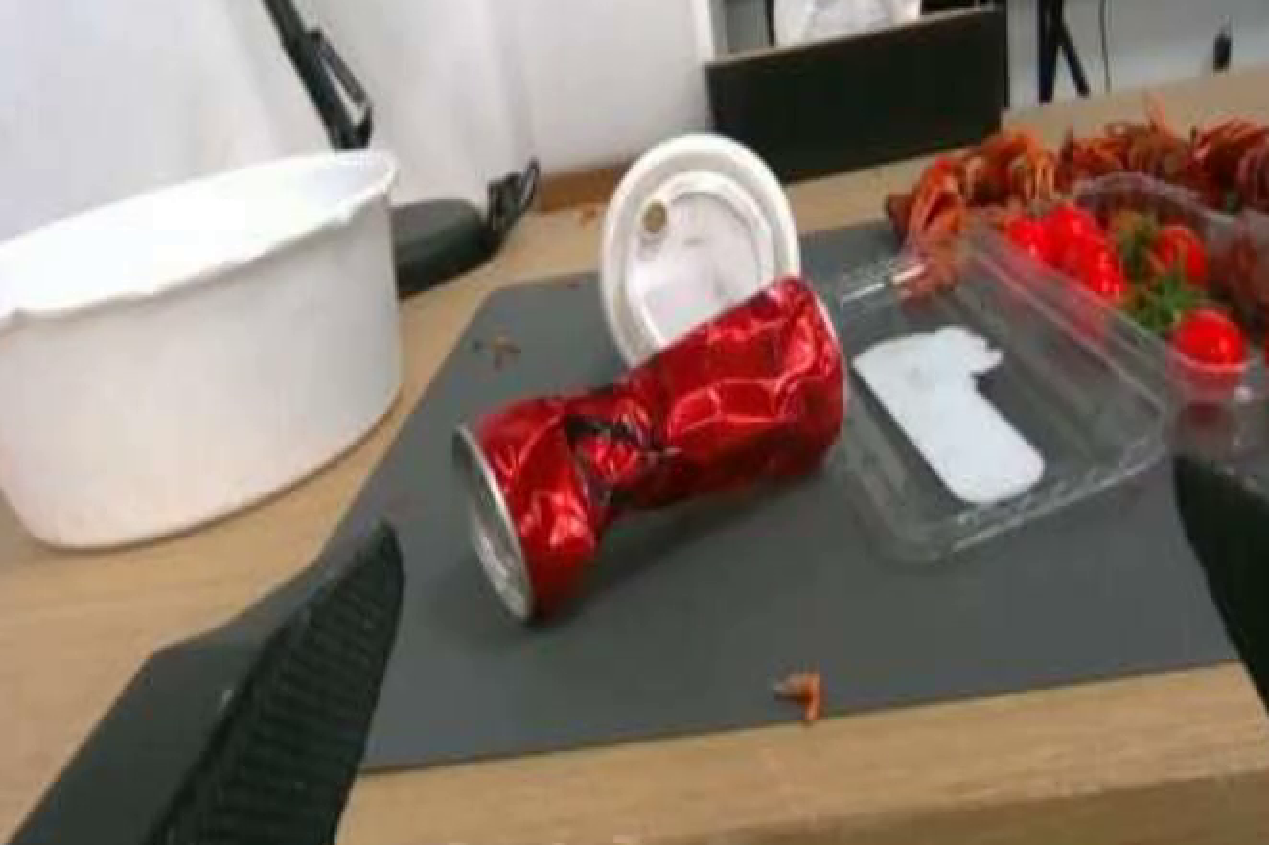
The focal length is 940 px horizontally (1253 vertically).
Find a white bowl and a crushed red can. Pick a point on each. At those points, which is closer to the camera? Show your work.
White bowl: at (152, 359), depth: about 37.7 cm
Crushed red can: at (735, 407), depth: about 32.1 cm
Comparison: 32.1 < 37.7
Answer: crushed red can
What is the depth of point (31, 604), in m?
0.388
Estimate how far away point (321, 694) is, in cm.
9.8
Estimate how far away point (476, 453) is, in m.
0.293
